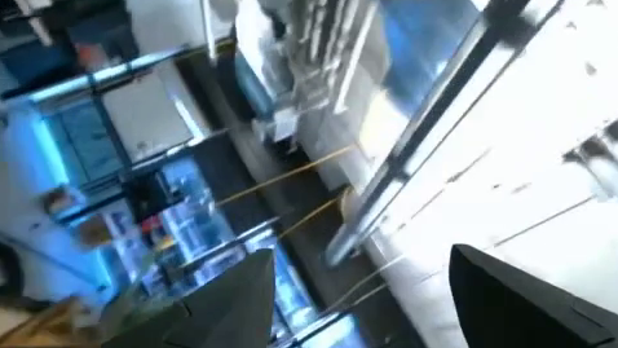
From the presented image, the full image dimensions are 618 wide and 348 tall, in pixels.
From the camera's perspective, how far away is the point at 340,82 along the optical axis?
4225mm

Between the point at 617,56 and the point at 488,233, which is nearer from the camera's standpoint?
the point at 617,56

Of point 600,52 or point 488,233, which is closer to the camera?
point 600,52

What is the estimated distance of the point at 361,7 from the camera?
337.9cm

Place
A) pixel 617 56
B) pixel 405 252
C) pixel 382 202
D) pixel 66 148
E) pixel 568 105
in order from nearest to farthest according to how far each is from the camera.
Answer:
pixel 617 56
pixel 568 105
pixel 382 202
pixel 405 252
pixel 66 148

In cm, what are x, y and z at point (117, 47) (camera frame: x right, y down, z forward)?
(-191.8, -126.4, 428.5)

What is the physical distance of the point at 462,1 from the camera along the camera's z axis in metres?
2.517

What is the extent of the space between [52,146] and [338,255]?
347.0cm

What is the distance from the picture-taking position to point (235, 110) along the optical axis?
5474 mm

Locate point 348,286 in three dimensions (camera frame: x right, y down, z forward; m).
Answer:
(0.482, 1.369, 5.032)

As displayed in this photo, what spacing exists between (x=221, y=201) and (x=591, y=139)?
12.792 ft

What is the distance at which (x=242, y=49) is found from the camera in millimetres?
5145

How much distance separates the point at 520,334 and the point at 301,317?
499.6 cm

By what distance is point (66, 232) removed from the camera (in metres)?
4.477

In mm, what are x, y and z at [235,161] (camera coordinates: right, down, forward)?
(-905, -157, 5268)

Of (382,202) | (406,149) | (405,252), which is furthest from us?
(405,252)

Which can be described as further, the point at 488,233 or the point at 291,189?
the point at 291,189

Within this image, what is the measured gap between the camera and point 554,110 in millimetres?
2232

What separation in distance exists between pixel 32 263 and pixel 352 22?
3.217 meters

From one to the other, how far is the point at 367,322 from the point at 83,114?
4.138m

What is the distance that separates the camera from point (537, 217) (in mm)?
2681

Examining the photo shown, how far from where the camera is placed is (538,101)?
2.292 meters

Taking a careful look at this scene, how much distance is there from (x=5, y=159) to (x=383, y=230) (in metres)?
3.752
